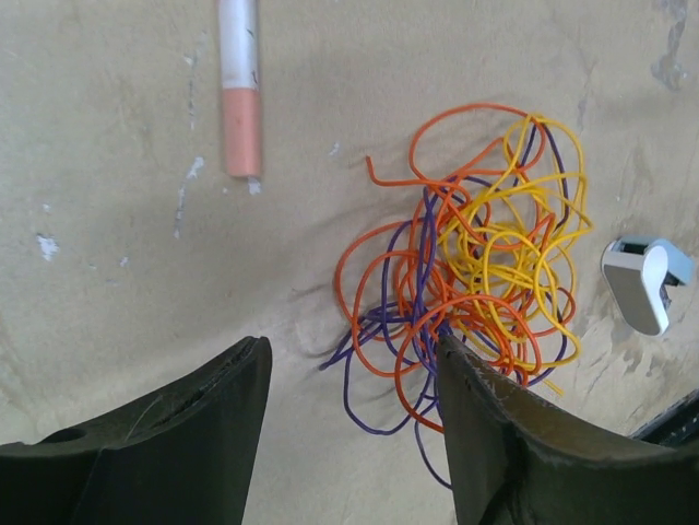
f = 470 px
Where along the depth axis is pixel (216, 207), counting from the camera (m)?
~0.179 meters.
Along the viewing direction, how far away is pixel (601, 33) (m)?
~0.251 meters.
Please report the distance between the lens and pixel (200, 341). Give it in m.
~0.185 meters.
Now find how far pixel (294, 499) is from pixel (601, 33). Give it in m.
~0.289 meters.
